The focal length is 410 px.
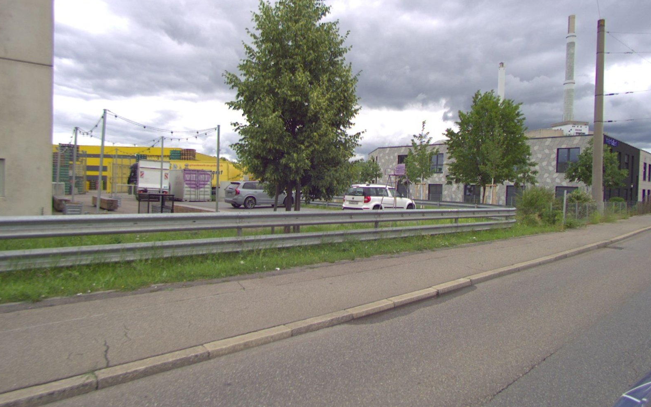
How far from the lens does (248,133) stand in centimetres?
946

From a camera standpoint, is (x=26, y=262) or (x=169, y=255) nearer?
(x=26, y=262)

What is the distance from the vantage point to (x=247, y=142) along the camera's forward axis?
879 centimetres

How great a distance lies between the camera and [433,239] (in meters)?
11.5

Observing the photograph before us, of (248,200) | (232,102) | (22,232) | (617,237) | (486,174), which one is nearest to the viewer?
(22,232)

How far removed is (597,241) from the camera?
13.1 metres

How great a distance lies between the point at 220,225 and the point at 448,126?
25662mm

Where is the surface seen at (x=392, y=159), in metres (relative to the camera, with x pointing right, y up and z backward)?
(9.46, 6.03, -58.08)

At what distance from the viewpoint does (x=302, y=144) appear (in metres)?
9.28

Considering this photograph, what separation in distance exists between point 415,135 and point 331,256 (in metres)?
18.0

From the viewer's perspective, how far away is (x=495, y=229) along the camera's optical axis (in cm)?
1470

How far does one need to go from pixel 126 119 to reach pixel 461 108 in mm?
25285

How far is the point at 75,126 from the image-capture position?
45.0ft

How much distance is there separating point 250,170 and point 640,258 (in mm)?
9732

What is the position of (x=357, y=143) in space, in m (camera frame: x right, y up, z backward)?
(0.87, 1.56, -11.07)

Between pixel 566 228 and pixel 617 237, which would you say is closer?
pixel 617 237

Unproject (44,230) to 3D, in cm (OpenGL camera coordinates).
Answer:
(-399, -37, -563)

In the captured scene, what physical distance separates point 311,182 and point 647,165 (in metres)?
60.7

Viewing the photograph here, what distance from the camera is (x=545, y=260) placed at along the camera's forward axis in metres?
9.61

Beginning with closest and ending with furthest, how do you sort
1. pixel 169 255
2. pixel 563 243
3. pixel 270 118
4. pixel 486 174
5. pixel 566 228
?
1. pixel 169 255
2. pixel 270 118
3. pixel 563 243
4. pixel 566 228
5. pixel 486 174

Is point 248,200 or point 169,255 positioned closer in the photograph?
point 169,255

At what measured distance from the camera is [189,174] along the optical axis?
109 feet

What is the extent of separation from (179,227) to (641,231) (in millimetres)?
19571
